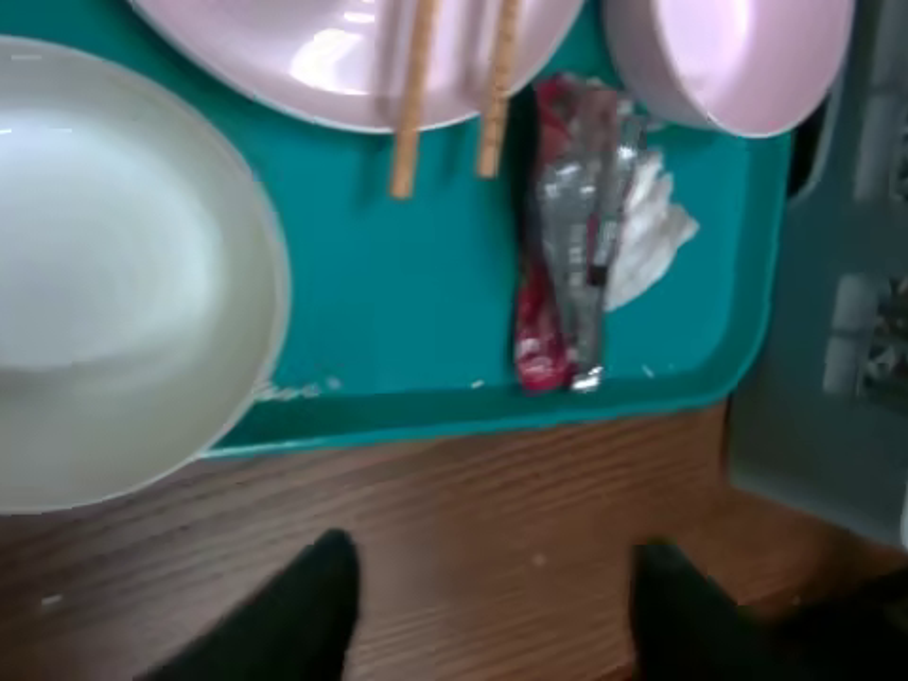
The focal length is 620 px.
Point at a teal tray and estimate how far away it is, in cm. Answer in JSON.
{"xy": [403, 322], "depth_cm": 25.4}
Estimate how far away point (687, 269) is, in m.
0.321
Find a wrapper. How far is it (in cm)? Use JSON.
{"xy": [562, 248], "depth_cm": 23.6}
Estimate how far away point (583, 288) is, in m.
0.243
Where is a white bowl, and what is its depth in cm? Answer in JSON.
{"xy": [63, 267], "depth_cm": 19.1}
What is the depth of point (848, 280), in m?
0.302
